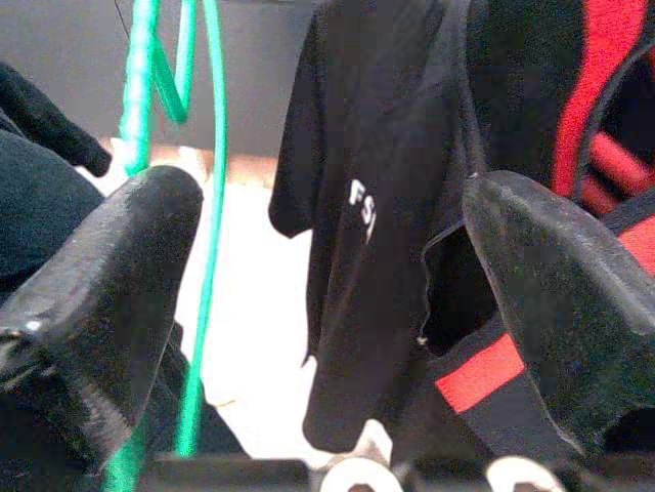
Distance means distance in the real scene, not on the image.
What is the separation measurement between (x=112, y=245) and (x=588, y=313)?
0.246 ft

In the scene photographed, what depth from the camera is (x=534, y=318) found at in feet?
0.252

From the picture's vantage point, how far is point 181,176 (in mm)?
95

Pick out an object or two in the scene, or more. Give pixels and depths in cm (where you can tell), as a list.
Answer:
- green hanger (217, 205)
- black garment (379, 205): 31.3 cm

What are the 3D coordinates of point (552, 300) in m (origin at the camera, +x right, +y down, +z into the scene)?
(0.040, 0.011, 0.071)

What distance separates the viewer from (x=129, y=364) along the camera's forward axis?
0.068 meters

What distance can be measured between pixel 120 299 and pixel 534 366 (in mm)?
75

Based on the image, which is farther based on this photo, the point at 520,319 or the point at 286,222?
the point at 286,222

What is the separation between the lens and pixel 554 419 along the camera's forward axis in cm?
7.2

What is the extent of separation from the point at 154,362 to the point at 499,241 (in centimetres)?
7.4

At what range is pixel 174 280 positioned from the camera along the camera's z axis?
8.6 cm

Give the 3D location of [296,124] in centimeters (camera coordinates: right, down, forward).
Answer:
(-2.9, -11.4, 42.3)

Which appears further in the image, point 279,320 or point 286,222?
point 279,320

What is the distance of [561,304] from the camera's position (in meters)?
0.069

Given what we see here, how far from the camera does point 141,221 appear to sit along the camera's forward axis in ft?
0.236

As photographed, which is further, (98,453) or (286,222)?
(286,222)

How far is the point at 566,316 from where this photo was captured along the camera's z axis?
2.67 inches

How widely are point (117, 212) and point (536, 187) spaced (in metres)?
0.079
